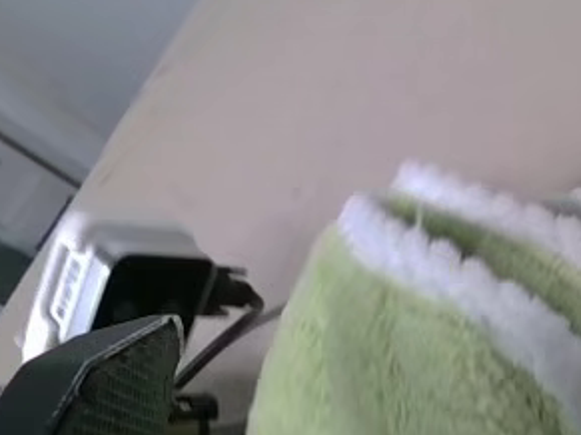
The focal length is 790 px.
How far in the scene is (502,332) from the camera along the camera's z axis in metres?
0.119

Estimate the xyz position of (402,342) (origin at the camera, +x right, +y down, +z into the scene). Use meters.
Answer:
(0.020, 0.023, 0.140)

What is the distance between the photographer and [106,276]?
234 millimetres

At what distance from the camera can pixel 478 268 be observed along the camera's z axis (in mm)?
131

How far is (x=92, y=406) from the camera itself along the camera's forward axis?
0.243 feet

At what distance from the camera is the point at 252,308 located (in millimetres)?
304

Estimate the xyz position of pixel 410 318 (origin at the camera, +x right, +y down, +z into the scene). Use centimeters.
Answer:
(2.2, 1.8, 13.9)

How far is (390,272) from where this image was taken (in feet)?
0.489

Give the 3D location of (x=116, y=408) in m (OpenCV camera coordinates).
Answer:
(-0.017, 0.019, 0.081)

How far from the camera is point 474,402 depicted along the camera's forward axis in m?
0.118

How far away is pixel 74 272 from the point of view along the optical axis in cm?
23.9

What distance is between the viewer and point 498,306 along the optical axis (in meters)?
0.122

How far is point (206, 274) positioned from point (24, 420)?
0.618 feet
